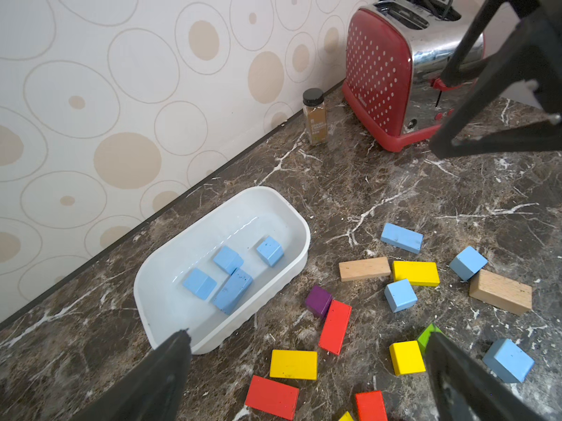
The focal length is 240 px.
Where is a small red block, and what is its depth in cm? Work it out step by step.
Location: (272, 396)
Edge pixels: (248, 390), (296, 405)
Size in pixels = sqrt((296 - 248)^2 + (405 - 390)^2) = 50 px
Real size ≈ 6.0 cm
Depth = focal length * real size / size in pixels = 240 * 6.0 / 50 = 28.8 cm
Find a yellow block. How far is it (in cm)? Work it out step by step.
Location: (293, 364)
Edge pixels: (270, 363), (317, 365)
Size in pixels = sqrt((317 - 270)^2 + (365 - 363)^2) = 47 px
Real size ≈ 6.0 cm
Depth = focal length * real size / size in pixels = 240 * 6.0 / 47 = 30.6 cm
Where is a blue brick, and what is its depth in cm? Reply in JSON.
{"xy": [509, 361], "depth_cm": 26.5}
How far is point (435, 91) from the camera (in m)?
0.422
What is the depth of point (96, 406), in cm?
6.0
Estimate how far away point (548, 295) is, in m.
0.324
